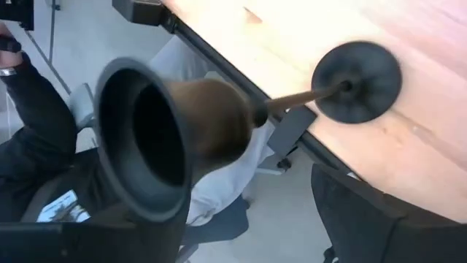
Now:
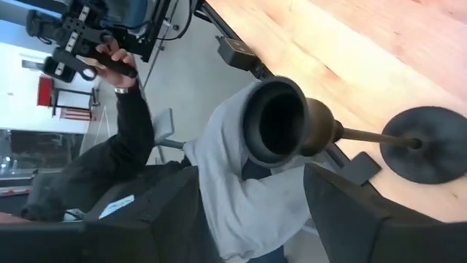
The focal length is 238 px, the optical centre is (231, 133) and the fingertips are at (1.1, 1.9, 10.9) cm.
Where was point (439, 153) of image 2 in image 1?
[368, 92]
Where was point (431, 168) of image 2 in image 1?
[362, 107]
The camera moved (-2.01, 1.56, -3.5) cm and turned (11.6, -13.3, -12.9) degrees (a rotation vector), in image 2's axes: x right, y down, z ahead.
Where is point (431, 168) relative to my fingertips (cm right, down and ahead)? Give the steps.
In image 1: (362, 107)
Lens distortion: small
With the camera's turn undone = (362, 107) rotated by (-11.6, 13.3, 12.9) degrees = (446, 198)
Parallax in y = 198 − 168 = 30 px
Pixels from centre = 198 − 133 = 65 px
Depth = (focal length × move down − pixels from centre × move ahead) ÷ parallax = (238 × 1.56 − 65 × (-3.5)) ÷ 30 = (371.28 − (-227.5)) ÷ 30 = 598.78 ÷ 30 = 20.0 cm
Right of the camera ≈ 17.0 cm
Down from the camera ≈ 3.0 cm
From the fingertips = (right, down, depth) − fingertips = (17.0, 3.0, 20.0) − (1.1, 1.9, 10.9) = (15.9, 1.1, 9.1) cm
Would closing now pinch that exact spot? no
